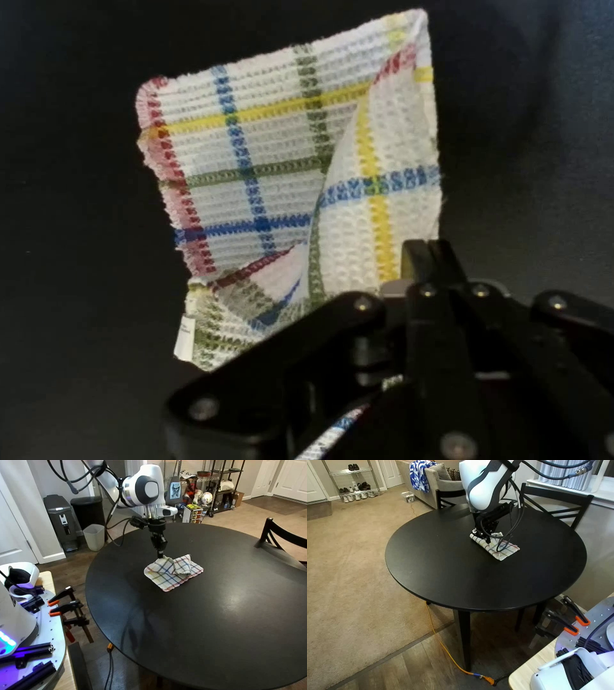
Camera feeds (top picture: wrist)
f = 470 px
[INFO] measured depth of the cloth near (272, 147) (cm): 22.5
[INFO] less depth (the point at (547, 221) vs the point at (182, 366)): point at (547, 221)
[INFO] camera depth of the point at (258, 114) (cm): 22.1
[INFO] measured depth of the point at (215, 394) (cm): 9.1
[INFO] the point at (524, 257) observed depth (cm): 21.2
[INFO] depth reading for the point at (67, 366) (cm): 34.9
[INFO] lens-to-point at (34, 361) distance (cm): 35.9
